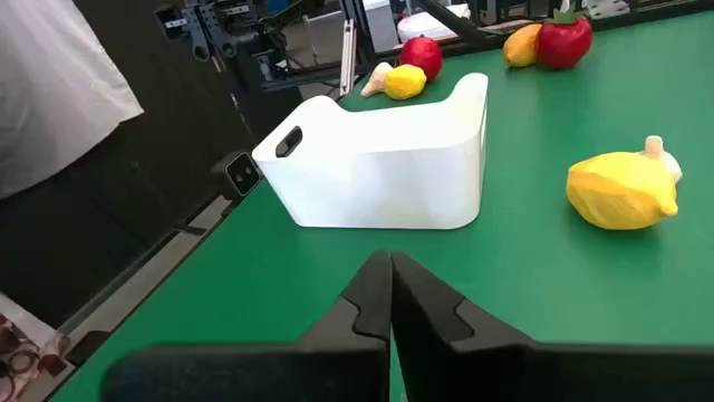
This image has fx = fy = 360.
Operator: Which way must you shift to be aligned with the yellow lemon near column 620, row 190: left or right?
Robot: right
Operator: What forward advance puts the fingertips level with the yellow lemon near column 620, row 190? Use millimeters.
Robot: ~113 millimeters
